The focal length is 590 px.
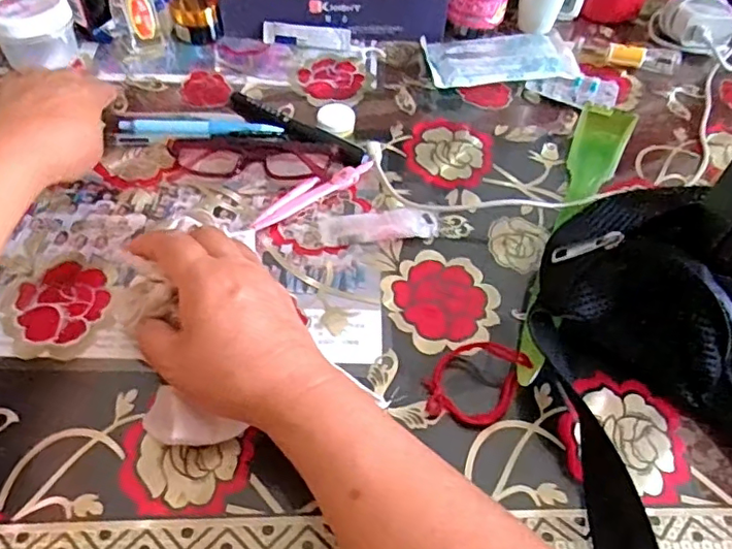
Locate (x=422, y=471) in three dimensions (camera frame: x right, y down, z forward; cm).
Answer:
(2.5, 8.7, 26.1)

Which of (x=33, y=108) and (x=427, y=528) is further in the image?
(x=33, y=108)

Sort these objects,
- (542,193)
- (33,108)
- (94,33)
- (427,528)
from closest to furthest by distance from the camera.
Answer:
(427,528) < (33,108) < (542,193) < (94,33)

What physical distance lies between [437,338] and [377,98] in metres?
0.245

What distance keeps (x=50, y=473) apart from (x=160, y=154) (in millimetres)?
249

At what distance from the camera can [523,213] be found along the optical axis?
1.469 ft

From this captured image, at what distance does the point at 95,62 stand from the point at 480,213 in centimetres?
37.7

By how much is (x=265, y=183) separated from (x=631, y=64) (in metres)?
0.364

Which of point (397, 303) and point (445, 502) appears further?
point (397, 303)

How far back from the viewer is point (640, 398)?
0.353 metres

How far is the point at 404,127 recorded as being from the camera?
0.497 meters

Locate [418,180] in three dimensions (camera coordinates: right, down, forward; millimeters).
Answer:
(41, -74, 463)

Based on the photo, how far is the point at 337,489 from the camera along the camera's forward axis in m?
0.258

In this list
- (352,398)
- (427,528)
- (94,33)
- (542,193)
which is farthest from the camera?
(94,33)

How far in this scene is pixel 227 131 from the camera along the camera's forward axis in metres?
0.473

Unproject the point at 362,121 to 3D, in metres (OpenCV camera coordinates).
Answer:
(-0.003, -0.129, 0.495)

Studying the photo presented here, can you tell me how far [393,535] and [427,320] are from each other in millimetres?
159

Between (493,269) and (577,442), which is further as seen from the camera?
(493,269)

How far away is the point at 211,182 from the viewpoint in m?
0.450

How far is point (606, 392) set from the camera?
35.6cm

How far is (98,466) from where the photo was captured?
0.317 metres

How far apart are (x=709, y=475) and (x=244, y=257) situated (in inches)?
11.35

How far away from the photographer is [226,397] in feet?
0.926
